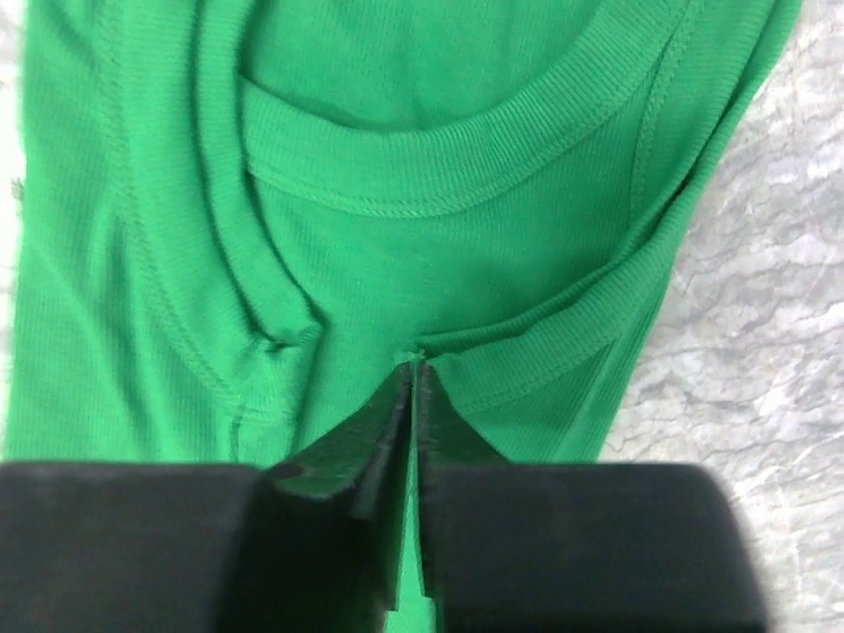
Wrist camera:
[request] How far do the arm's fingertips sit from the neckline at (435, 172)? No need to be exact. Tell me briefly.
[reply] roughly 2 inches
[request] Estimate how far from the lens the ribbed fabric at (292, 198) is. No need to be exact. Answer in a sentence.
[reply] I'd say 6 inches.
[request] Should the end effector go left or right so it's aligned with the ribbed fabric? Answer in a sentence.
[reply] The answer is left.
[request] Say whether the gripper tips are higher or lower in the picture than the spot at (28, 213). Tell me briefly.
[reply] The gripper tips are lower in the picture.
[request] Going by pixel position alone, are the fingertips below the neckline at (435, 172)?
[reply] Yes.
